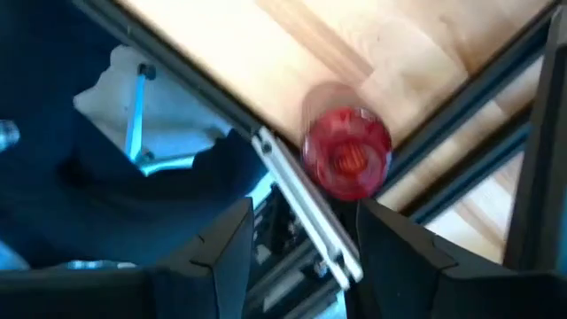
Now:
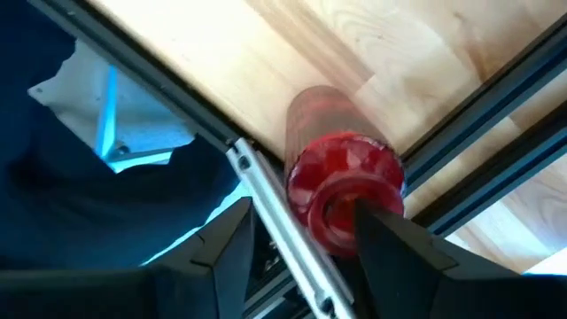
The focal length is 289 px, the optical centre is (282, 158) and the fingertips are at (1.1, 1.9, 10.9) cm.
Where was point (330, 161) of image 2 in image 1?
[334, 128]
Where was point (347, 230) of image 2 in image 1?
[347, 176]
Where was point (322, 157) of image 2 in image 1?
[327, 122]
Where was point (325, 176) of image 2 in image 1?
[330, 138]
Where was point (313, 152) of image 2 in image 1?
[321, 119]
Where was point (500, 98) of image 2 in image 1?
[486, 85]
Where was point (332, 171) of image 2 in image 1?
[335, 132]
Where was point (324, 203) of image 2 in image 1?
[331, 158]
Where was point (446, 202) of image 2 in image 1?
[443, 180]
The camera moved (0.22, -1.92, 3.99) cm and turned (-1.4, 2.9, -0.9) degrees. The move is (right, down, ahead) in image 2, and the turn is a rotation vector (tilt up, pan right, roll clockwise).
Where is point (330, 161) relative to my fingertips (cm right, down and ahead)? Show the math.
In image 1: (334, 128)
Lens distortion: small
Corrected for the turn = (334, 128) rotated by (1.4, -2.9, 0.9) degrees = (320, 122)
Disparity in y = 122 - 161 = -39 px
Pixels from centre = 122 - 158 = -36 px
Depth = (focal length · move down - pixels from centre · move ahead) / disparity = (289 · (-1.92) - (-36) · 3.99) / (-39) = (-554.88 - (-143.64)) / (-39) = -411.24 / (-39) = 10.5 cm
Right of the camera = (x - centre x) · depth / focal length = (330 - 282) · 10.5 / 289 = 1.7 cm
Down from the camera = (y - centre y) · depth / focal length = (161 - 158) · 10.5 / 289 = 0.1 cm
From the fingertips = (right, down, depth) - fingertips = (1.7, 0.1, 10.5) - (1.1, 1.9, 10.9) = (0.6, -1.8, -0.4) cm
Between the fingers? maybe
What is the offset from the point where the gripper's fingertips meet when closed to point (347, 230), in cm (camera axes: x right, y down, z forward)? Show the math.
In image 1: (347, 176)
Lens distortion: small
Corrected for the turn = (347, 176) rotated by (1.4, -2.9, 0.9) degrees = (331, 170)
Disparity in y = 170 - 230 = -60 px
Pixels from centre = 170 - 158 = 12 px
Depth = (focal length · move down - pixels from centre · move ahead) / disparity = (289 · (-1.92) - 12 · 3.99) / (-60) = (-554.88 - 47.88) / (-60) = -602.76 / (-60) = 10.0 cm
Right of the camera = (x - centre x) · depth / focal length = (347 - 282) · 10.0 / 289 = 2.2 cm
Down from the camera = (y - centre y) · depth / focal length = (230 - 158) · 10.0 / 289 = 2.5 cm
From the fingertips = (right, down, depth) - fingertips = (2.2, 2.5, 10.0) - (1.1, 1.9, 10.9) = (1.1, 0.6, -0.9) cm
Between the fingers? yes
